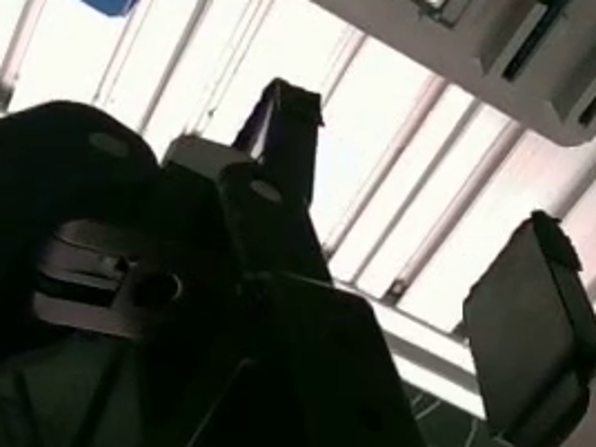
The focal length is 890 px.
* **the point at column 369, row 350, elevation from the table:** 28.5cm.
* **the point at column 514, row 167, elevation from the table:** 0.0cm.
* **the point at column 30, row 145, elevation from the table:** 26.7cm.
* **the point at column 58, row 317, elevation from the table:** 27.8cm.
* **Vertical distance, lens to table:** 35.5cm.
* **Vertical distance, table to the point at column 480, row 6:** 1.8cm.
